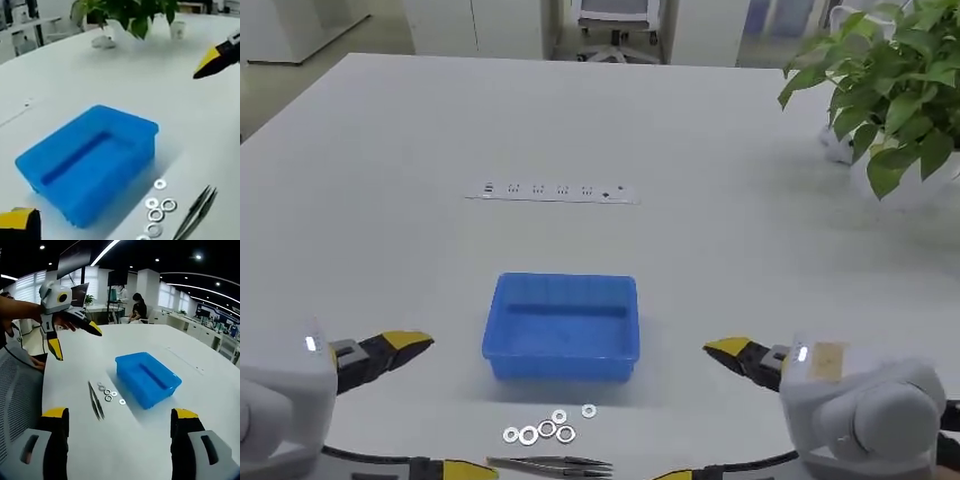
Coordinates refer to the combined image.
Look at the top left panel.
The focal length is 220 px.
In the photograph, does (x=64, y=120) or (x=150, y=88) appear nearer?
(x=64, y=120)

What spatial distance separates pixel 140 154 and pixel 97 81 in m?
0.345

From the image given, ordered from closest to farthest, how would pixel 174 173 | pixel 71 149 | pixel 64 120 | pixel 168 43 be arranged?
pixel 174 173
pixel 71 149
pixel 64 120
pixel 168 43

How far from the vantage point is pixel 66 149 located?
1.060 feet

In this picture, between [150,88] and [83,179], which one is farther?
[150,88]

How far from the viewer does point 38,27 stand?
350.6cm

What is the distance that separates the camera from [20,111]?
488 mm

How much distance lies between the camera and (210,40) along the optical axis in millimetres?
820

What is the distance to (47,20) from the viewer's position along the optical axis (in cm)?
276.3

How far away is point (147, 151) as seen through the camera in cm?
28.7

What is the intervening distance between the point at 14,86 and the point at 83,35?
652 millimetres

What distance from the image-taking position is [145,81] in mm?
535

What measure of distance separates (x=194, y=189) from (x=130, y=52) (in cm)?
61.3

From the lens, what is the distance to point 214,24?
116.4 centimetres

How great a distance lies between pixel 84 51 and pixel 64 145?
0.631 meters

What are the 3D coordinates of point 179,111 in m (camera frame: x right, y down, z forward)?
(0.113, -0.017, 0.406)

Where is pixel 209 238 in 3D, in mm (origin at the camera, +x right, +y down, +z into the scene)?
(91, 127, 193)

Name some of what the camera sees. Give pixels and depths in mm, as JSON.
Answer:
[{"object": "container", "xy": [88, 159], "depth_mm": 323}]
